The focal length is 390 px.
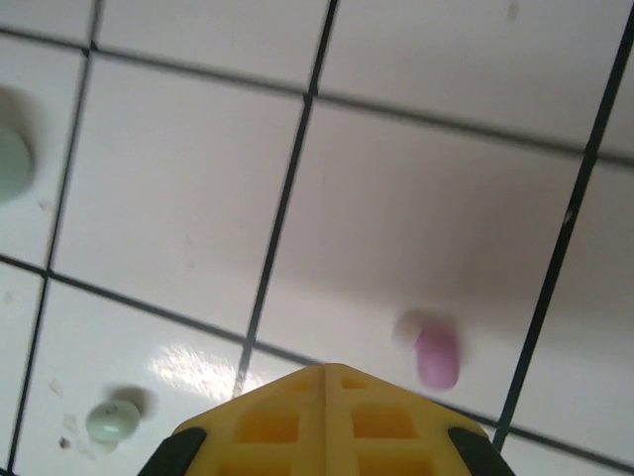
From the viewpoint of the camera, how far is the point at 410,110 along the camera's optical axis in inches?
5.56

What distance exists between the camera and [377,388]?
7.7 cm

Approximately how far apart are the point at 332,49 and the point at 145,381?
156 millimetres

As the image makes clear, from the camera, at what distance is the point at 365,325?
14.8cm

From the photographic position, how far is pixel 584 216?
0.432 ft

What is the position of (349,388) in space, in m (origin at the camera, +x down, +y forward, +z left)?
(0.030, 0.079, -0.007)

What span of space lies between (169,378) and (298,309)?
0.213ft

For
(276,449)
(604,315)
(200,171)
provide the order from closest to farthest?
1. (276,449)
2. (604,315)
3. (200,171)

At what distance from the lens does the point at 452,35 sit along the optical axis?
0.450 ft

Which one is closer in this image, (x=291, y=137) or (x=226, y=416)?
(x=226, y=416)

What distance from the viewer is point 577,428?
135mm

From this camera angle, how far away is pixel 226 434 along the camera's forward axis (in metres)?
0.06

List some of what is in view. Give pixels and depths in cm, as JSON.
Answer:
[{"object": "mint green earbud", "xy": [112, 419], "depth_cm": 16.1}]

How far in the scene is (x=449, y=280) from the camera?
0.14 m

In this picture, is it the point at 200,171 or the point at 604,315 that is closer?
the point at 604,315

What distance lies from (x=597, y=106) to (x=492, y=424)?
0.12m

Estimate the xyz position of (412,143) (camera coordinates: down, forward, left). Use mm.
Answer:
(-36, 142, -35)
